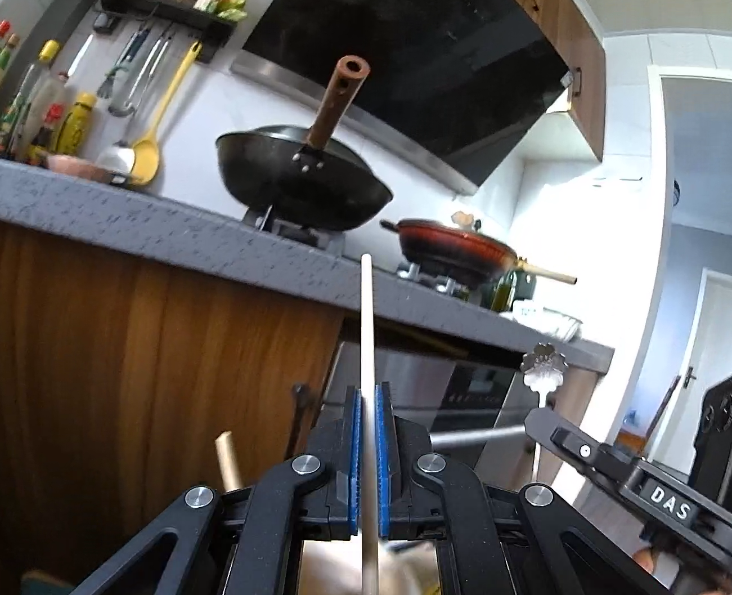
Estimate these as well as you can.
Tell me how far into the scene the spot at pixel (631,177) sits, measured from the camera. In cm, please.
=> I'd say 94.6 centimetres.
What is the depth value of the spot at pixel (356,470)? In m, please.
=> Its depth is about 0.078 metres.
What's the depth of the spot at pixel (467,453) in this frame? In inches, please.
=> The depth is 22.5 inches.
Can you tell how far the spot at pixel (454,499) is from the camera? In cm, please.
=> Estimated at 6.3 centimetres.
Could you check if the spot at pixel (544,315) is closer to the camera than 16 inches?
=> No.
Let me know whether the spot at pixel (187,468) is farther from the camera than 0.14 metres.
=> Yes.
